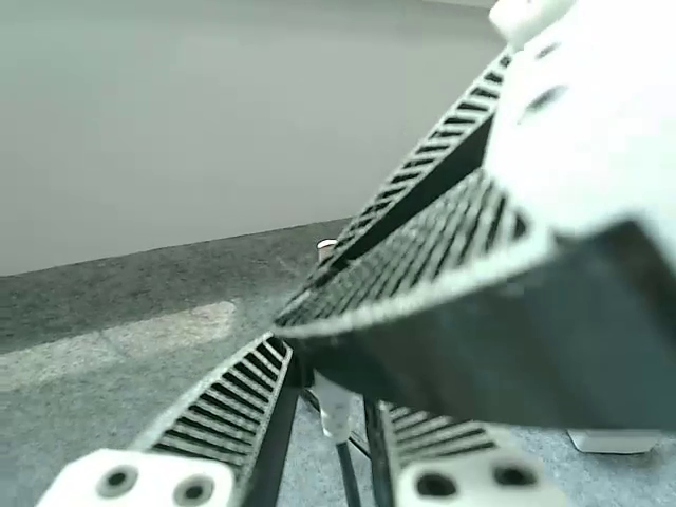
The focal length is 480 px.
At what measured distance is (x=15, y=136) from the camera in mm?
350

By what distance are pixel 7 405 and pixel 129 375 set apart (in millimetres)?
72

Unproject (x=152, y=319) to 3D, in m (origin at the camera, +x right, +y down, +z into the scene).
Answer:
(-0.152, 0.053, 0.392)

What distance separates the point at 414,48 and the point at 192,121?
25.4 cm

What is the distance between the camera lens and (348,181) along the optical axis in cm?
54.5

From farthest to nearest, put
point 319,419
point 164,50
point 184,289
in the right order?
1. point 184,289
2. point 164,50
3. point 319,419

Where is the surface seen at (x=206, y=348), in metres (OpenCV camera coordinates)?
(-0.100, 0.071, 0.366)

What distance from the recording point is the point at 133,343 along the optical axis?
0.363 m

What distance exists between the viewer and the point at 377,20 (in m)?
0.470

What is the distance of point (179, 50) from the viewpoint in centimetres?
38.5

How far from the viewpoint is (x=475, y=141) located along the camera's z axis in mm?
87

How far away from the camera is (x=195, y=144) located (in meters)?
0.429

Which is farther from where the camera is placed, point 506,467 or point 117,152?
point 117,152

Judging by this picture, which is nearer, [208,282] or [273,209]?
[208,282]

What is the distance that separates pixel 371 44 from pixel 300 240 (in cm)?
21.5

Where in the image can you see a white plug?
(332, 407)

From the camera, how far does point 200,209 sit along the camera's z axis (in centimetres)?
45.8
